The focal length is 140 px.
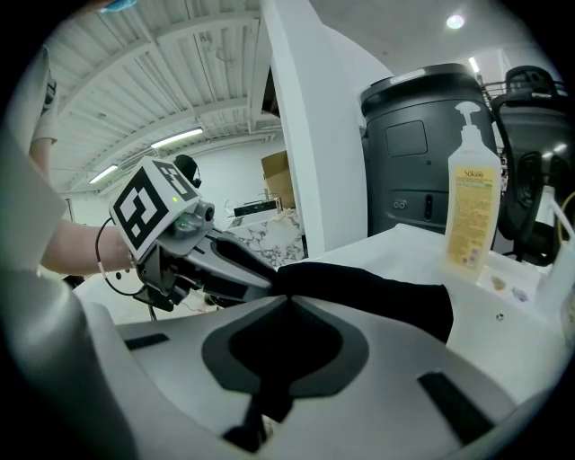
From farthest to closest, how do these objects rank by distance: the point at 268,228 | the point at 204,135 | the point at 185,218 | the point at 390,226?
the point at 204,135 → the point at 268,228 → the point at 390,226 → the point at 185,218

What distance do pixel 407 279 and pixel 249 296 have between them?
1.026ft

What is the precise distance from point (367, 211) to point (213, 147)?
156.32 inches

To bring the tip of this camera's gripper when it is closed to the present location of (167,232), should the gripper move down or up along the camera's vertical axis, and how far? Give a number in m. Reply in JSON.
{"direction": "up", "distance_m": 0.051}

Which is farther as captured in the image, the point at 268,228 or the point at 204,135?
the point at 204,135

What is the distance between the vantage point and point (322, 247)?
569 mm

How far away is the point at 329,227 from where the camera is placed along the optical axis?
52.9cm

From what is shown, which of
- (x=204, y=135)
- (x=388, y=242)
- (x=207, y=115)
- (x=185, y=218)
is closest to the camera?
(x=185, y=218)

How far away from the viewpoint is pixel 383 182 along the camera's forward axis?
504 mm

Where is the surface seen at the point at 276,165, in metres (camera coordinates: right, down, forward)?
(-0.157, -0.752, 1.511)

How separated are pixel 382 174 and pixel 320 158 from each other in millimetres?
294

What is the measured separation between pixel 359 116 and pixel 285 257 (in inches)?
35.37

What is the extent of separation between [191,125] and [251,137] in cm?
150.5

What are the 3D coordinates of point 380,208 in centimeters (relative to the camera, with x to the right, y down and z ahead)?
(41.3, -9.4, 54.7)

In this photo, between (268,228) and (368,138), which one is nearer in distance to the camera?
(368,138)

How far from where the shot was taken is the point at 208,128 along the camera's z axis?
2.556 metres

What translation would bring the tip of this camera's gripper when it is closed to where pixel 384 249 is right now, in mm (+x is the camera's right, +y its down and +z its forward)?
(246, -3, 195)

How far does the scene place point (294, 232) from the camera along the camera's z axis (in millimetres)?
833

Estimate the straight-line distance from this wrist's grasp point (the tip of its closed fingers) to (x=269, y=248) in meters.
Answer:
0.726

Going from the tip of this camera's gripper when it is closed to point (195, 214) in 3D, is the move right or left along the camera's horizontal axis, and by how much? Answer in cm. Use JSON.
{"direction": "left", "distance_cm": 10.0}

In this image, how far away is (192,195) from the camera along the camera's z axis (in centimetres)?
12.8

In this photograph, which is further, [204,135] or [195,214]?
[204,135]

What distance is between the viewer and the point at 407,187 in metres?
0.410

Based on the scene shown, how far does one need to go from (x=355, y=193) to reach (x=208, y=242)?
1.816 ft

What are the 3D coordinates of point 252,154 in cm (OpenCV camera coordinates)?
(-97.8, -198.9, 329.4)

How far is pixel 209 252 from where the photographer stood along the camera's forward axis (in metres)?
0.122

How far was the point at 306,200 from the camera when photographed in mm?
609
